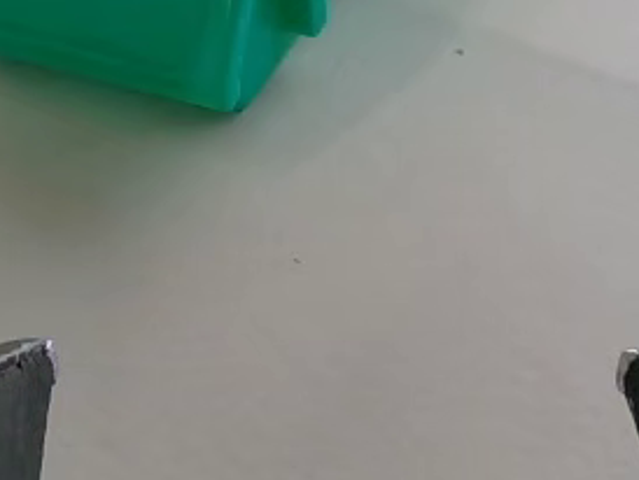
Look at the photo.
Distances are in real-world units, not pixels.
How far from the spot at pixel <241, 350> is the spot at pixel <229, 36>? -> 82mm.
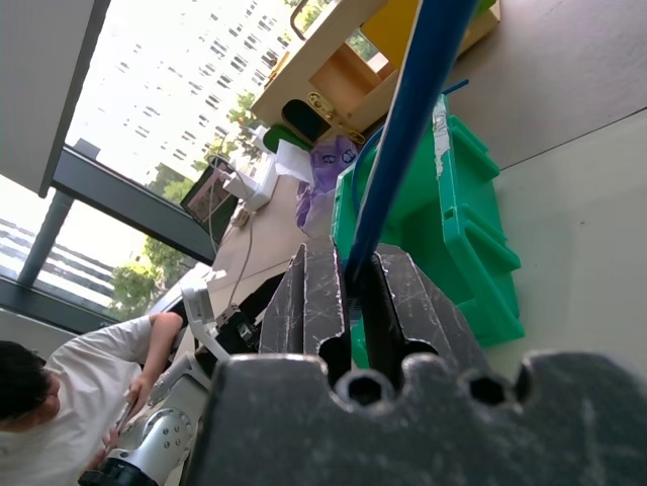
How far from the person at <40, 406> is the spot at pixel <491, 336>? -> 1024mm.
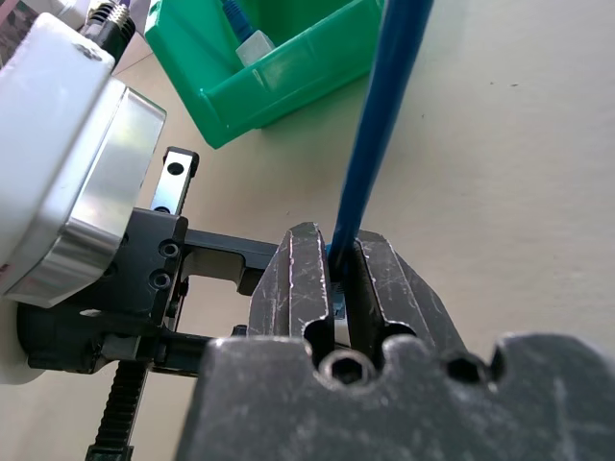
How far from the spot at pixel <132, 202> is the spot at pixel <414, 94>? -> 141mm.
